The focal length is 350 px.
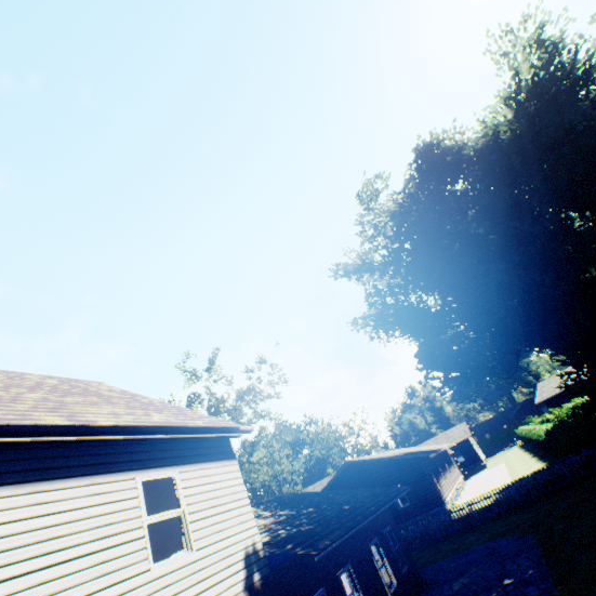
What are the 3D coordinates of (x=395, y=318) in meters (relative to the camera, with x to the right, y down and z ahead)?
(9.10, 2.02, 31.97)

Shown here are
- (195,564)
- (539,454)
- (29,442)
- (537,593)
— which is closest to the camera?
(29,442)

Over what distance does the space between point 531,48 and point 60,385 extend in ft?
103

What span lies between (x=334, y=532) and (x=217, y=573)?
3491 millimetres

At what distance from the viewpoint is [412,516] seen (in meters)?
24.9

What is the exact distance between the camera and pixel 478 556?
14037 mm

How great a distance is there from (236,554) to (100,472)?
137 inches

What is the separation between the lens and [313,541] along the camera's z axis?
8196 millimetres

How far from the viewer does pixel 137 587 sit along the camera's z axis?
528 cm

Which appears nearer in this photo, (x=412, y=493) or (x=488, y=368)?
(x=412, y=493)

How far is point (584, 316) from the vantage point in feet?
79.1

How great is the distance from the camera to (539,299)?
89.3ft

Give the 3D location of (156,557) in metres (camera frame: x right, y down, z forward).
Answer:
(-3.78, 6.97, 8.96)

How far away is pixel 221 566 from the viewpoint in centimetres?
670

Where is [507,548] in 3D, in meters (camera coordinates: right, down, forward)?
(8.53, 10.22, 13.28)

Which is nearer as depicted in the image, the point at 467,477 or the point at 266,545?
the point at 266,545

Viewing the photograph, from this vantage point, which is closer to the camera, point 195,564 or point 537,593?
point 195,564

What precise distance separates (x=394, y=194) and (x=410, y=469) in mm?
22150

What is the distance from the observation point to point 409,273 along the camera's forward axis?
107 feet

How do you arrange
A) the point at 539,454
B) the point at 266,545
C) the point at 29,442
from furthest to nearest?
the point at 539,454 → the point at 266,545 → the point at 29,442

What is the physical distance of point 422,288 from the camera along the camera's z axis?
108ft

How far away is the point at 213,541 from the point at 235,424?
10.0 feet

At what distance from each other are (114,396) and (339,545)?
8.34 meters
